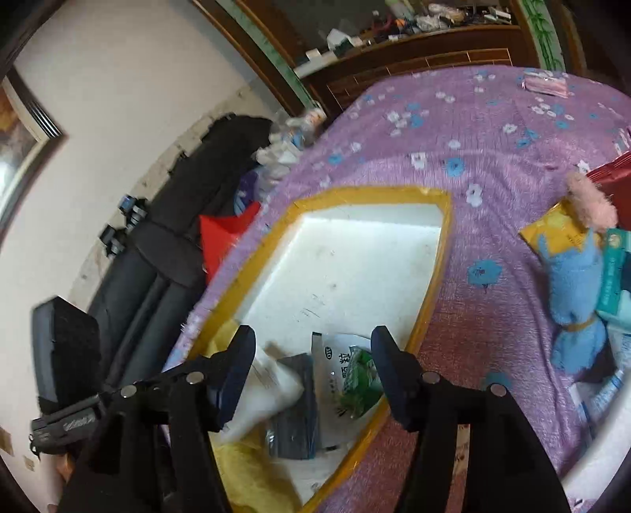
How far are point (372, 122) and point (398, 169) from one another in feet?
0.67

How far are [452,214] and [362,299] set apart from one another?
0.319 feet

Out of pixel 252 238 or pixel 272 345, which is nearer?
pixel 272 345

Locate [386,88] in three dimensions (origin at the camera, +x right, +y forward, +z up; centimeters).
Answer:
(18.1, 45.4, 43.6)

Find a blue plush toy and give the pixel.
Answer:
(576, 284)

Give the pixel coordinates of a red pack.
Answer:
(615,178)

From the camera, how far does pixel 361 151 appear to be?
0.33 metres

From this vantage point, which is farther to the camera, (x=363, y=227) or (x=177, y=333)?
(x=177, y=333)

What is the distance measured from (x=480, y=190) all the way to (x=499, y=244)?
6.2cm

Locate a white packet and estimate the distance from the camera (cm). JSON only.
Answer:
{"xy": [272, 391], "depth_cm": 15.3}

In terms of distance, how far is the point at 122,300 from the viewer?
80.0 cm

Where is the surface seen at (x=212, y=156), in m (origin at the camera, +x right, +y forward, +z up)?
(-0.497, 1.052, 0.558)

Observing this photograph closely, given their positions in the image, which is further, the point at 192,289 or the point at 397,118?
the point at 192,289

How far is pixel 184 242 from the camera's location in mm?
955

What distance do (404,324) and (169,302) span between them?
100.0 cm

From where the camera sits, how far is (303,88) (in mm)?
1210

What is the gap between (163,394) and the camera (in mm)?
67

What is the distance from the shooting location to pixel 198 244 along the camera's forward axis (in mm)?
997

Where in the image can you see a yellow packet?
(552, 233)

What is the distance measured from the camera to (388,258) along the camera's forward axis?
0.20 m

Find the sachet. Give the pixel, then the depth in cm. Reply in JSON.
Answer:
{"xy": [355, 379], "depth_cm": 14.3}

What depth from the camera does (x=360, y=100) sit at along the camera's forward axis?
1.548 feet

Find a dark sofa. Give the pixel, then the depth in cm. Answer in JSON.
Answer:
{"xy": [158, 245], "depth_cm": 89.4}
